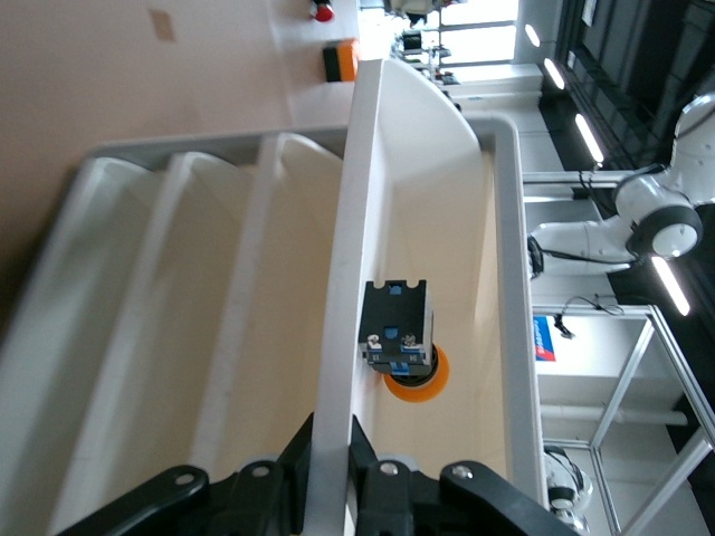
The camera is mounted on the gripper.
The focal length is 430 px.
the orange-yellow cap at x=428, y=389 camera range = 23.1 cm
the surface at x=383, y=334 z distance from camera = 19.2 cm
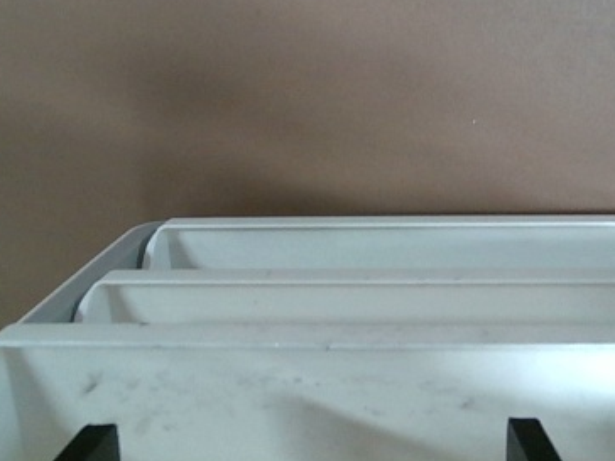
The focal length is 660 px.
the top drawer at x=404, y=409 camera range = 18.9 cm
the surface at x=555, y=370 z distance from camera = 17.8 cm
